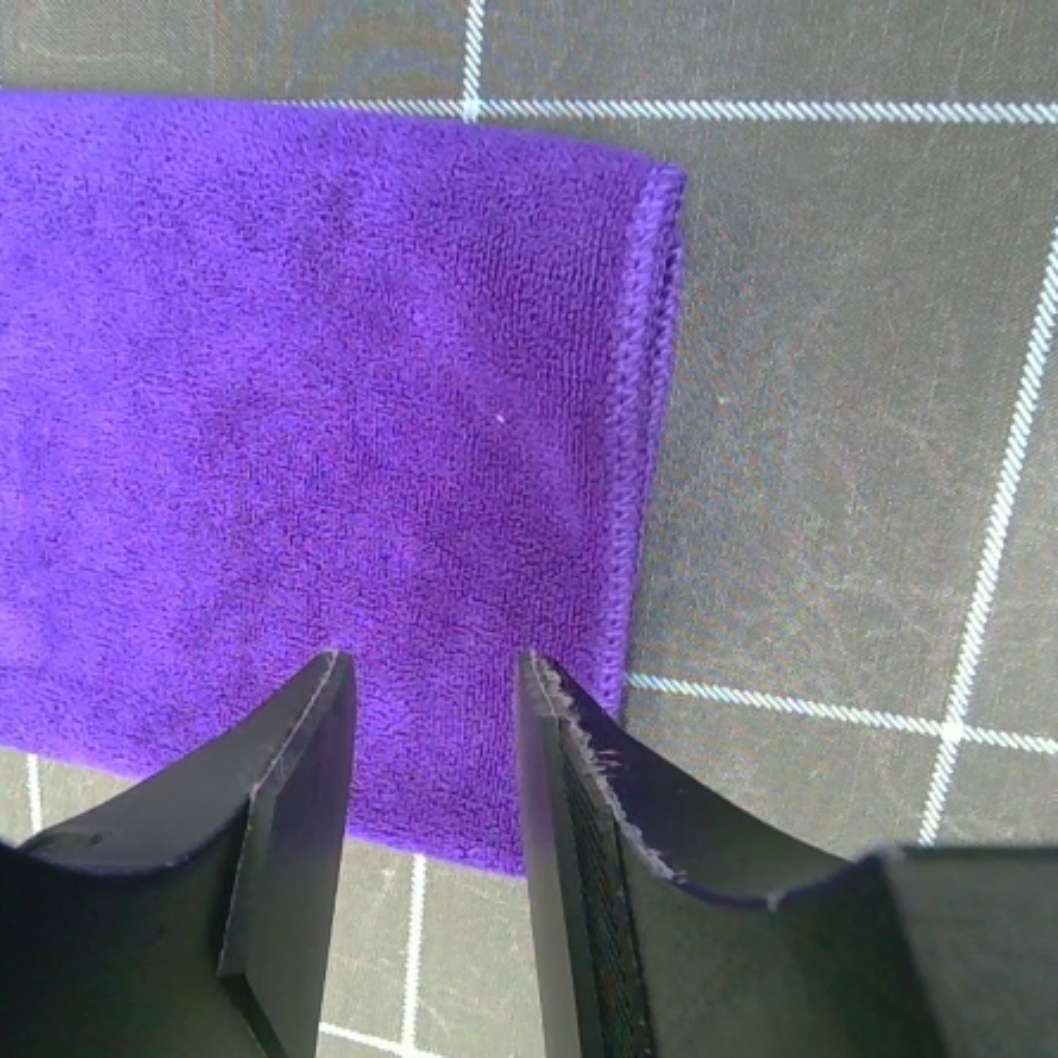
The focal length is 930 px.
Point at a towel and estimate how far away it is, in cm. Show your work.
Pixel: (103, 405)
Opposite edges: (103, 765), (193, 101)
Size in pixels = √((193 - 103)² + (765 - 101)²) = 670 px
Physical size ≈ 14.5 cm
Distance from the camera = focal length · physical size / size in pixels = 930 · 14.5 / 670 = 20.1 cm
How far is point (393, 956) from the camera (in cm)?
22.8
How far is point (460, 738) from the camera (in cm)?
19.4
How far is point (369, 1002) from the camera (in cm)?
23.3
